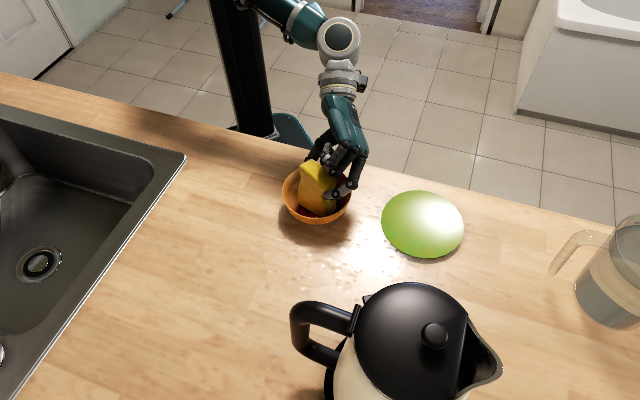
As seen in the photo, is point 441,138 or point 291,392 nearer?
point 291,392

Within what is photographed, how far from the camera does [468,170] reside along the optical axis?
6.538ft

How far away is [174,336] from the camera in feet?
2.065

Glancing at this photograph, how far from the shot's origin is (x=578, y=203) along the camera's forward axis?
1.868 metres

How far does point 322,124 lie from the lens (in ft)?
7.207

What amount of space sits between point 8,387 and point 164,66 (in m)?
2.248

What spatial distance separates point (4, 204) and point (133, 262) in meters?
0.526

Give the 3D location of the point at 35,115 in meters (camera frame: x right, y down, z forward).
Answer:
(-0.613, -0.182, 0.920)

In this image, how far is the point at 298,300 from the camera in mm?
659

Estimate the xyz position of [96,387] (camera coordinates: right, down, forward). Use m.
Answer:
(-0.308, 0.259, 0.589)

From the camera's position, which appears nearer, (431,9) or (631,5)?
(631,5)

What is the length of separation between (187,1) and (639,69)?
2.658 metres

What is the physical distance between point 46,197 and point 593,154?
2.214 metres

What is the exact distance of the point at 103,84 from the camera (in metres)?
2.427

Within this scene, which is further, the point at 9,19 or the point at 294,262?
the point at 9,19

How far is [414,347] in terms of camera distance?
392 millimetres

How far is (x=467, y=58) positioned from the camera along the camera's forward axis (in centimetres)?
250.3

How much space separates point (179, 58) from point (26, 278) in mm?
1976

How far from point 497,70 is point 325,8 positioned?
1.196 m

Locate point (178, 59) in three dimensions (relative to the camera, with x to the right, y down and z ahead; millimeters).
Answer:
(-846, -841, 2555)

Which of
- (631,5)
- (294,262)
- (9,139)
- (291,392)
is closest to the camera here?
(291,392)

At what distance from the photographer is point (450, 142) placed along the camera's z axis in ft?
6.898

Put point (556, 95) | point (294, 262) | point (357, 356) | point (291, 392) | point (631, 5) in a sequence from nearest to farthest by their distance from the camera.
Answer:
1. point (357, 356)
2. point (291, 392)
3. point (294, 262)
4. point (556, 95)
5. point (631, 5)
